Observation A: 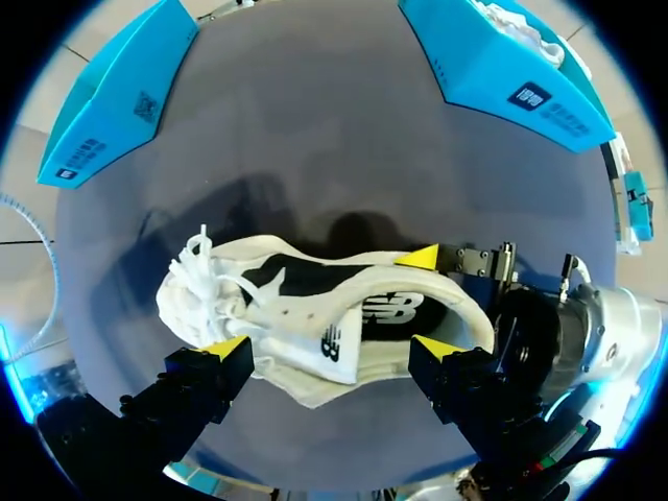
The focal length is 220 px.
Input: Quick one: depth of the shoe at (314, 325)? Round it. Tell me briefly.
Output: Its depth is about 11 cm.
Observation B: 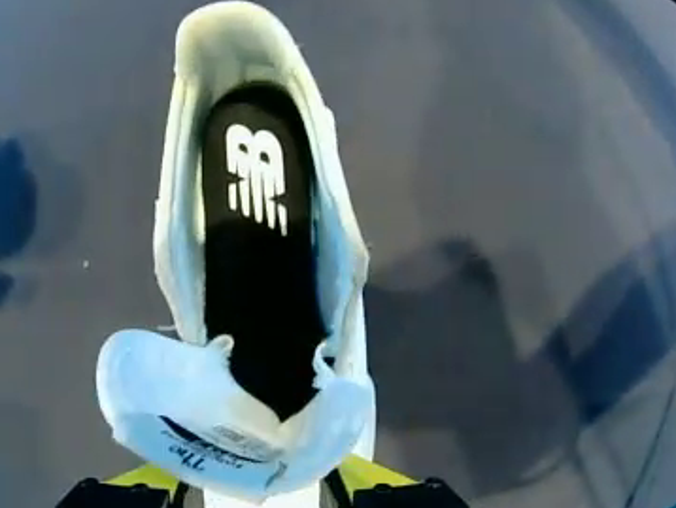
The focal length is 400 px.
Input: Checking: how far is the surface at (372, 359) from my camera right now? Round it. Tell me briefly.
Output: Looks like 24 cm.
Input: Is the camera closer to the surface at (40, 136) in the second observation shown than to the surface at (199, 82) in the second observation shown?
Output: no
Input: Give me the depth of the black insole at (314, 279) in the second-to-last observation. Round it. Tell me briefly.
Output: That's 14 cm.
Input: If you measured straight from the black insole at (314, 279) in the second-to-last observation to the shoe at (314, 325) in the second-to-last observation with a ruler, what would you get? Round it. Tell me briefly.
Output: Around 4 cm.
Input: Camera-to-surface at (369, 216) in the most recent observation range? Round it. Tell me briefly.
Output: Close to 25 cm.
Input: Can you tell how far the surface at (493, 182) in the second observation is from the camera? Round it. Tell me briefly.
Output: Depth: 26 cm.
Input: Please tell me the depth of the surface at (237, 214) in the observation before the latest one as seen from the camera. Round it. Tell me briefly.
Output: Depth: 22 cm.
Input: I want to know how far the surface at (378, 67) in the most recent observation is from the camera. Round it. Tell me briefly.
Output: Close to 26 cm.
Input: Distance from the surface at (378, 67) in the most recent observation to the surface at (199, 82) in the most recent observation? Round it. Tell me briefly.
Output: Estimated: 15 cm.
